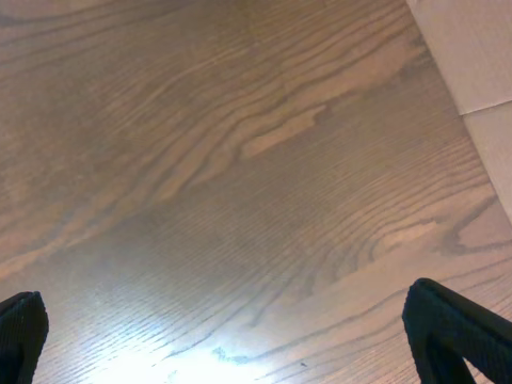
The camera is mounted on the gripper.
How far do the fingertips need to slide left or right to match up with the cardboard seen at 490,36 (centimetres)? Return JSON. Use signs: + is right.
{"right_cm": 29.5}
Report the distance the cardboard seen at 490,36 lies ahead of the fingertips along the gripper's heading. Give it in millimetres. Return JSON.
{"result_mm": 332}
